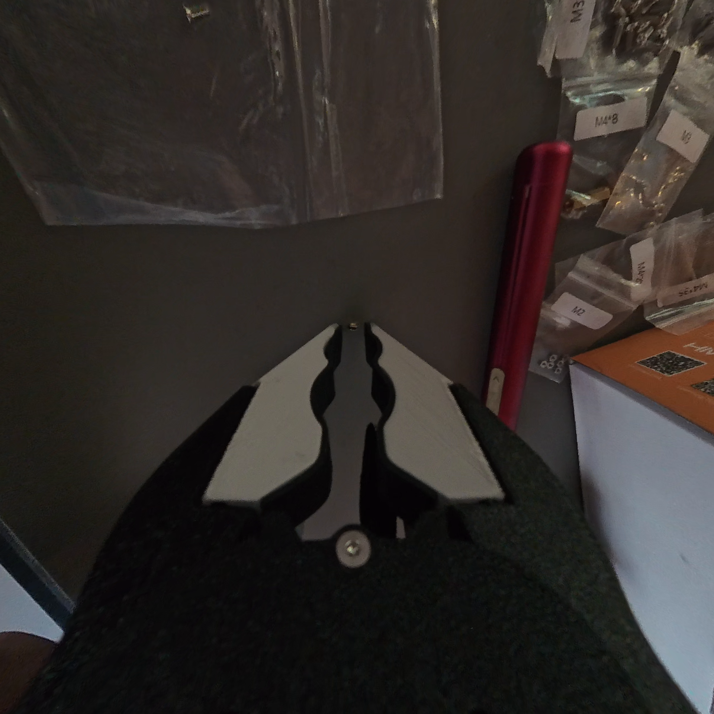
In terms of distance from the camera, does point <162, 195> exceed point <513, 515>? Return a boolean.
=> true
What's the camera depth reading for point <82, 57>? Report lengths in mm.
=> 110 millimeters
For this image, determine the depth of point <50, 190>. Report lengths in mm.
=> 125 millimeters
point <708, 147> further from lens than point <91, 7>
Return a boolean.
=> true
What is the depth value of point <369, 389>? Report lengths in mm.
=> 170 millimeters
Estimate the real-world distance between point <513, 515> and point <369, 389>. Report lengths in mm.
=> 113 millimeters
